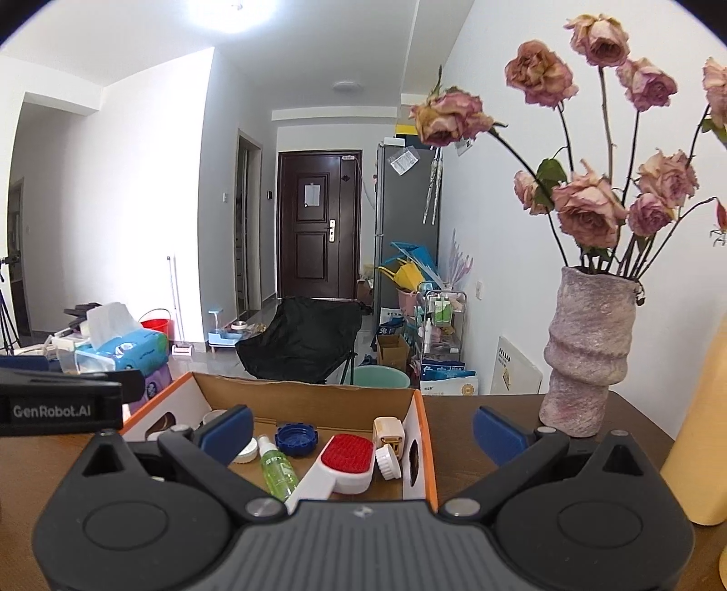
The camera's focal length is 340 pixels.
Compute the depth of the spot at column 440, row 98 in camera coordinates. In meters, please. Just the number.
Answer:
0.246
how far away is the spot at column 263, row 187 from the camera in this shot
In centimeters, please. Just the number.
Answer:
382.1
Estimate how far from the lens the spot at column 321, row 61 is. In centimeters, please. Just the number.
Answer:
243.8
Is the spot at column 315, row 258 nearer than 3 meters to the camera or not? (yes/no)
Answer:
No.
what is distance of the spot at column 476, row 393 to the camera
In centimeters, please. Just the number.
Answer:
158.3
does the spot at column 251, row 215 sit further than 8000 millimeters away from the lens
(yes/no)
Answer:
No.
